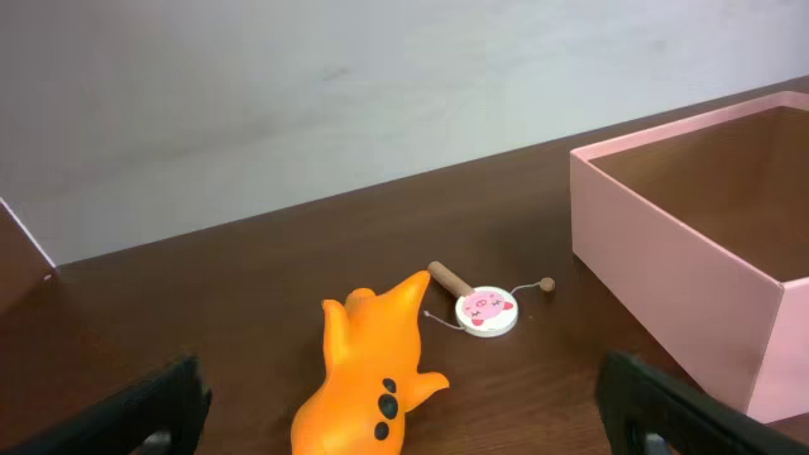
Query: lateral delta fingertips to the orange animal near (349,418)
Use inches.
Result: left by 1.1in
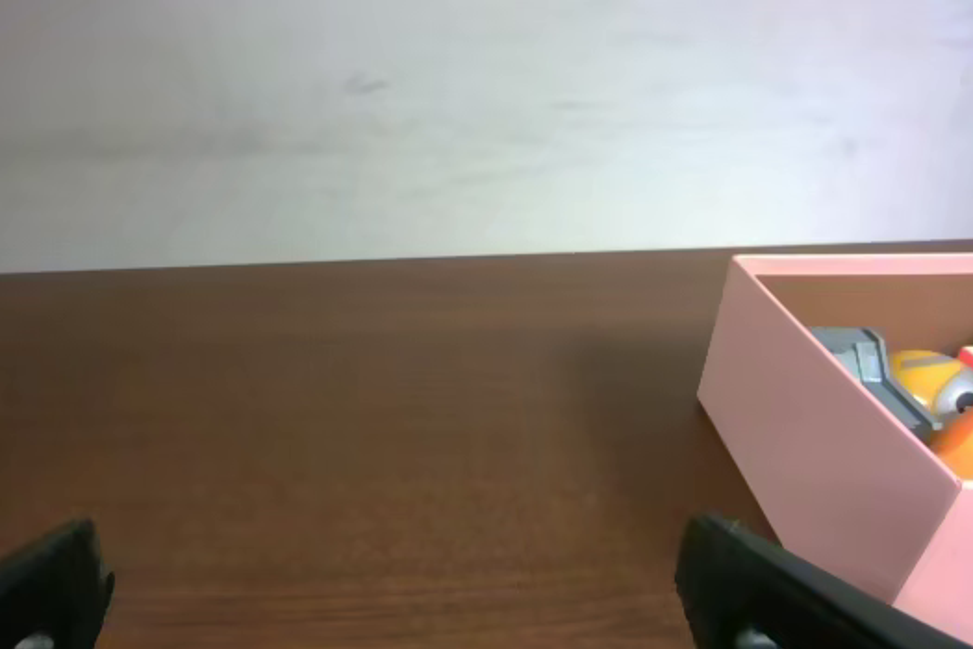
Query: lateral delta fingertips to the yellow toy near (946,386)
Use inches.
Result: right by 11.3in
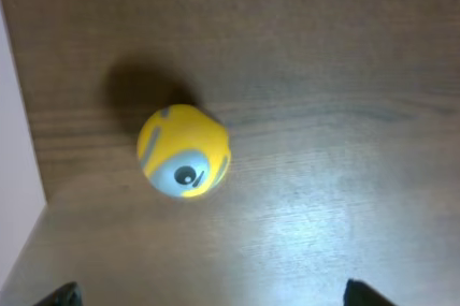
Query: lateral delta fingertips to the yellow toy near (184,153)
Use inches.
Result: left by 0.5in
